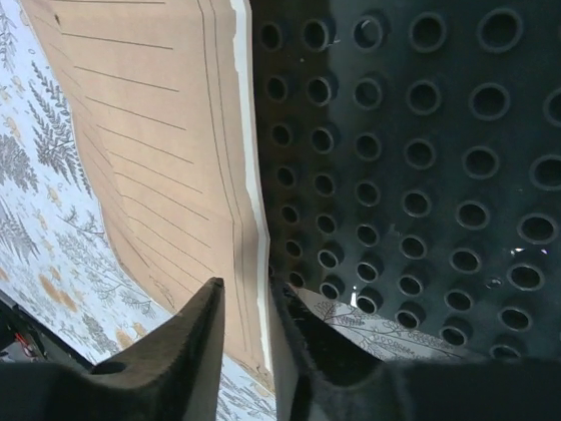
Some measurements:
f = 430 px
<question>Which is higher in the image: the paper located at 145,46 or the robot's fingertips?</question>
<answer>In the image, the paper located at 145,46 appears higher than the robot's fingertips.</answer>
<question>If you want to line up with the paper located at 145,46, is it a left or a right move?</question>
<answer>It's left for the paper located at 145,46.</answer>
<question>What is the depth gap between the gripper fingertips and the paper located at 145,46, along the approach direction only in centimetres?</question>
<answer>The paper located at 145,46: 8.1 cm.</answer>
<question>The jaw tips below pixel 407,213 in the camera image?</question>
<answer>Yes.</answer>
